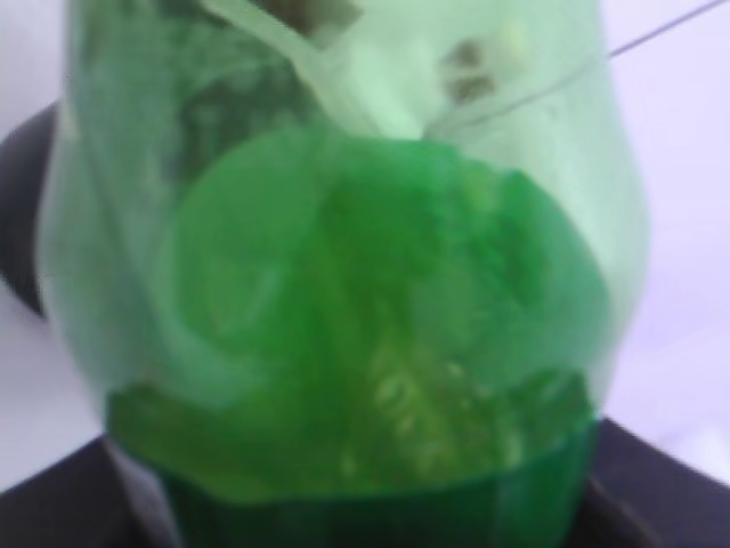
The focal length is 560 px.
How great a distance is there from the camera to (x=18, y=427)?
0.489ft

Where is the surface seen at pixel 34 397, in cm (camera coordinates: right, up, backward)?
(-9.2, -4.0, -15.6)

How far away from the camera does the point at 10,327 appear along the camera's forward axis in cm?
15.9

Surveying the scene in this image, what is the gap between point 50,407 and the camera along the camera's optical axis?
0.520ft

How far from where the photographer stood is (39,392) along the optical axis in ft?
0.517

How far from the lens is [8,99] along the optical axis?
0.191m

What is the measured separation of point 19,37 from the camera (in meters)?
0.203

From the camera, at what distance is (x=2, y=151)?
0.551ft

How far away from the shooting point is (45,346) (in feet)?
0.540

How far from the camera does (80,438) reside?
161mm
